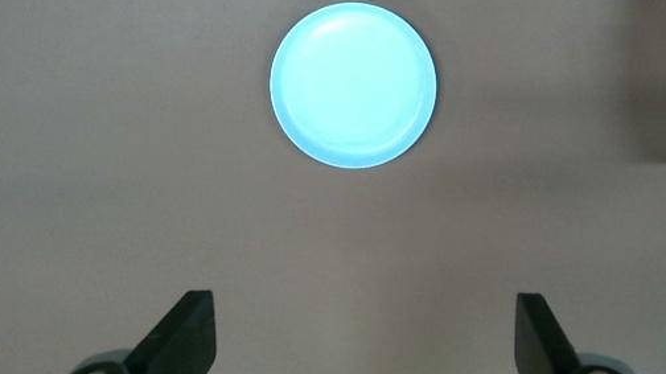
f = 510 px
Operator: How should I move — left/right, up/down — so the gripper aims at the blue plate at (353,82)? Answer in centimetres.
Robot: left: 4.0, up: 7.7
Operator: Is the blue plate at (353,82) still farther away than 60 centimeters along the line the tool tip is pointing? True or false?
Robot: False
